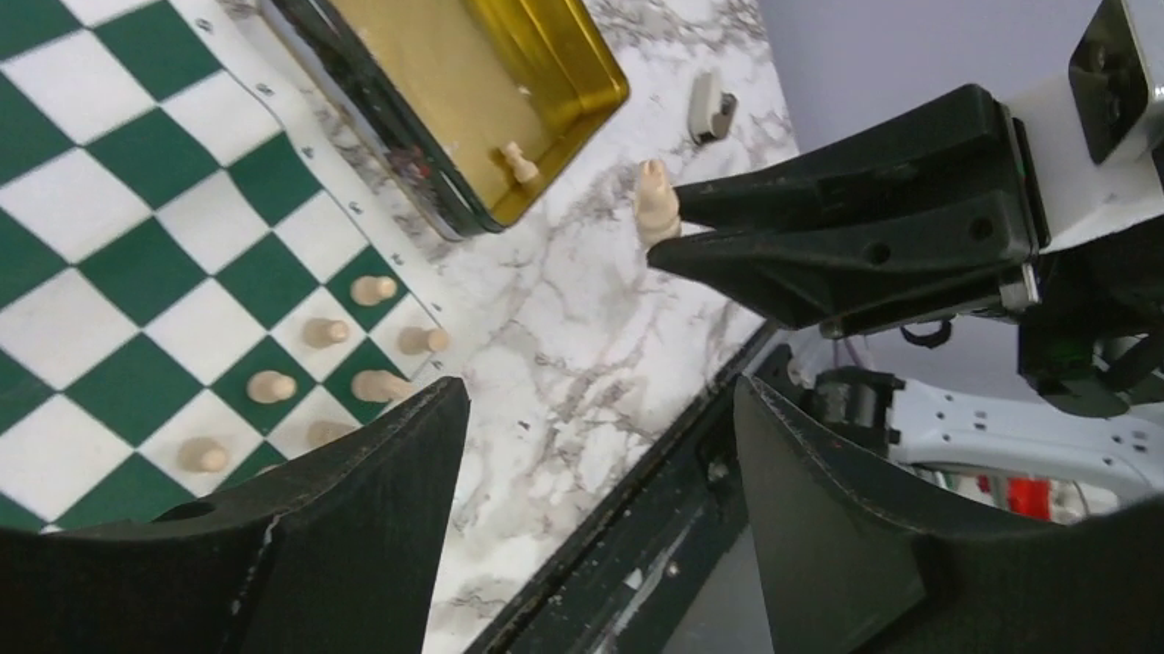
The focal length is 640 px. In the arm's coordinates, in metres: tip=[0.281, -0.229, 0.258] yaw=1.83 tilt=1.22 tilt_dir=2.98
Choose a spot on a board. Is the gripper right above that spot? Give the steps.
Board: pixel (196, 228)
Spot straight below the gripper: (241, 399)
Error right in the picture ≈ -0.027 m
Error up in the picture ≈ 0.079 m
Picture right, in the arm's axes = (cos(yaw), sin(yaw)) = (cos(1.83), sin(1.83)) = (-0.256, 0.967)
Picture up, in the arm's axes = (-sin(yaw), cos(yaw)) = (-0.967, -0.256)
Move = error right · picture right + error up · picture up = -0.027 · (-0.256, 0.967) + 0.079 · (-0.967, -0.256) = (-0.069, -0.046) m
Goal = tip + move = (0.281, -0.229) + (-0.069, -0.046) = (0.212, -0.275) m
Distance to move = √((-0.069)² + (-0.046)²) = 0.083 m
Lined up (within 0.02 m)? 0.083 ≥ 0.02, so no
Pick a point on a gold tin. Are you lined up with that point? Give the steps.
Gold tin: pixel (443, 37)
Spot straight below the gripper: (241, 399)
Error right in the picture ≈ 0.093 m
Error up in the picture ≈ 0.228 m
Picture right, in the arm's axes = (cos(yaw), sin(yaw)) = (cos(1.83), sin(1.83)) = (-0.256, 0.967)
Picture up, in the arm's axes = (-sin(yaw), cos(yaw)) = (-0.967, -0.256)
Move = error right · picture right + error up · picture up = 0.093 · (-0.256, 0.967) + 0.228 · (-0.967, -0.256) = (-0.244, 0.032) m
Goal = tip + move = (0.281, -0.229) + (-0.244, 0.032) = (0.037, -0.197) m
Distance to move = √((-0.244)² + 0.032²) = 0.246 m
Lined up (within 0.02 m)? 0.246 ≥ 0.02, so no
